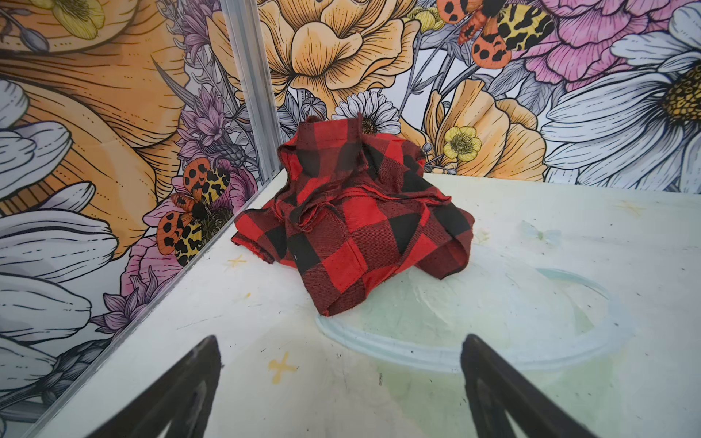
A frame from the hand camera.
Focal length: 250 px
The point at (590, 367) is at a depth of 185 millimeters.
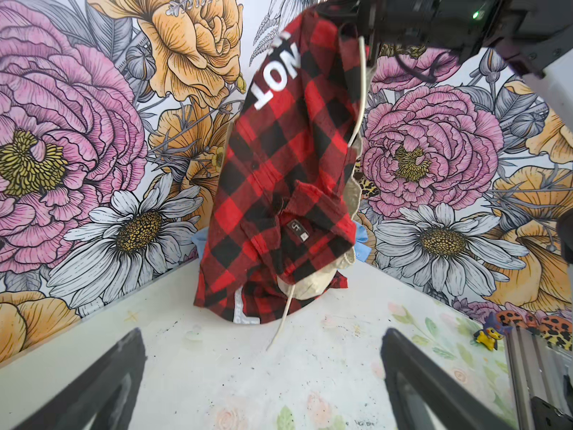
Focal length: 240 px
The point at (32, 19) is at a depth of 272 millimeters.
